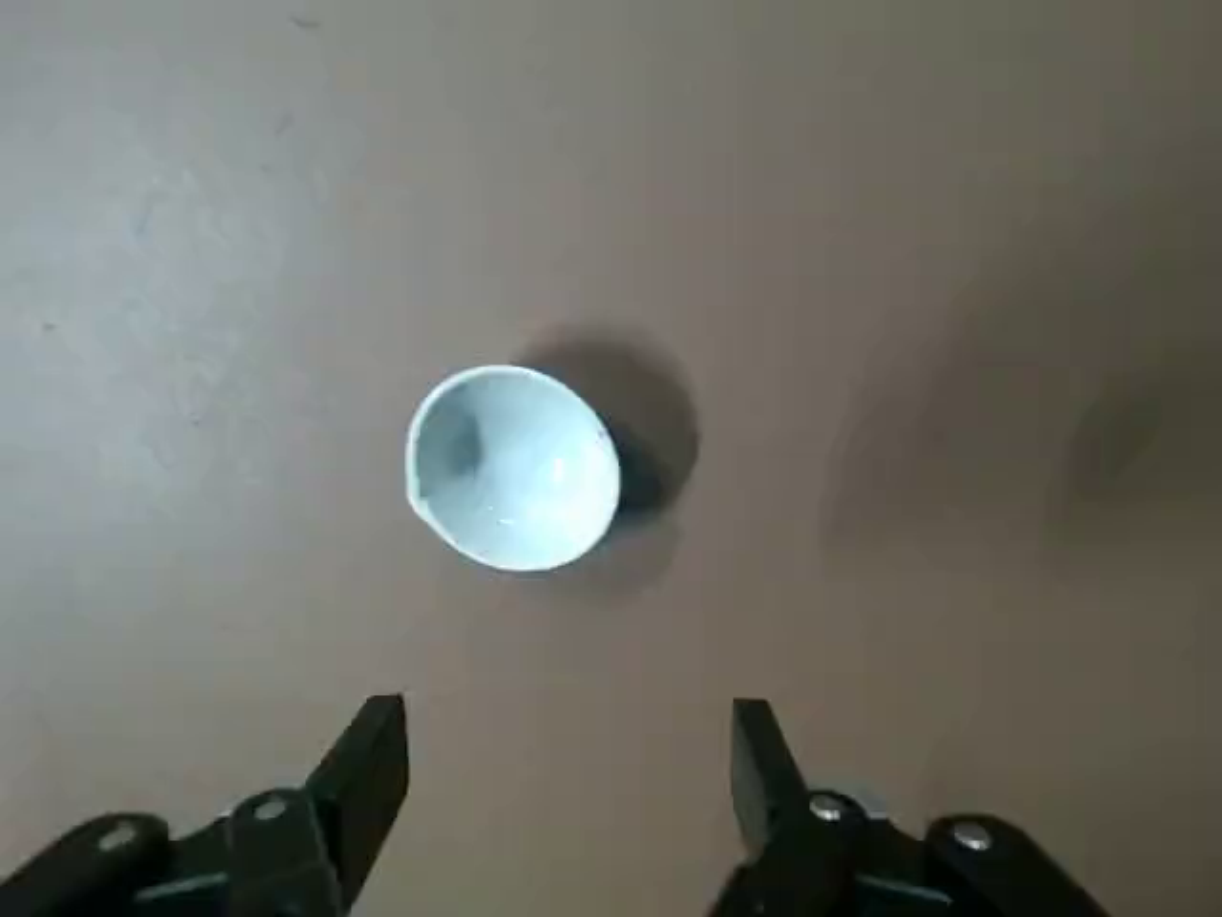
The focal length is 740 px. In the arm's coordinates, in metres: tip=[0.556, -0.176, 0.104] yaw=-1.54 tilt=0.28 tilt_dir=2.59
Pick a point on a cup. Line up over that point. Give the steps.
Cup: at (514, 470)
Spot straight below the gripper: (634, 524)
Error right in the image: about -0.039 m
Error up in the image: about 0.019 m
Image right, in the arm's axes = (cos(yaw), sin(yaw)) = (cos(-1.54), sin(-1.54)) = (0.031, -1.000)
Image up, in the arm's axes = (-sin(yaw), cos(yaw)) = (1.000, 0.031)
Move = error right * image right + error up * image up = -0.039 * (0.031, -1.000) + 0.019 * (1.000, 0.031) = (0.018, 0.040) m
Goal = tip + move = (0.556, -0.176) + (0.018, 0.040) = (0.574, -0.136) m
Distance to move = sqrt(0.018^2 + 0.040^2) = 0.044 m
Lined up before the move (within 0.02 m)? 0.044 >= 0.02, so no
